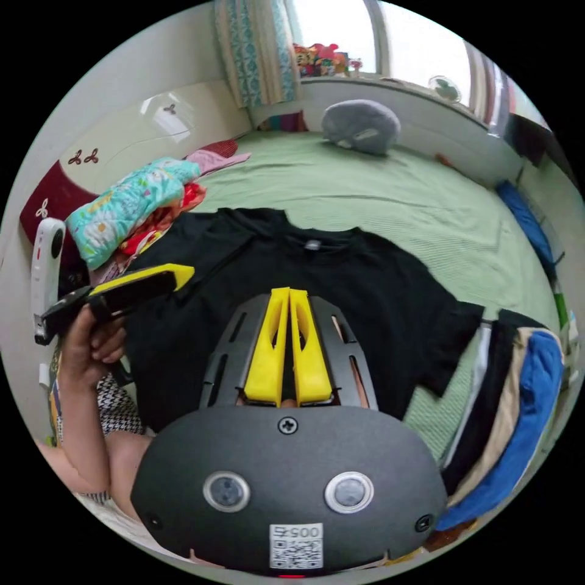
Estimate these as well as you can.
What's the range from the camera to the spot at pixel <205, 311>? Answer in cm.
27.8 centimeters
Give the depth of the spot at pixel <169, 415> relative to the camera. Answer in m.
0.214 meters
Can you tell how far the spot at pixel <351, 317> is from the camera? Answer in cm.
27.9 centimeters
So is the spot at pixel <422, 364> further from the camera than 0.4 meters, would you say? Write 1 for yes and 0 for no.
0
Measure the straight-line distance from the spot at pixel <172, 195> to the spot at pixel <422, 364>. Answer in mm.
843 millimeters
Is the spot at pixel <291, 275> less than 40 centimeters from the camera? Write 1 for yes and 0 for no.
1
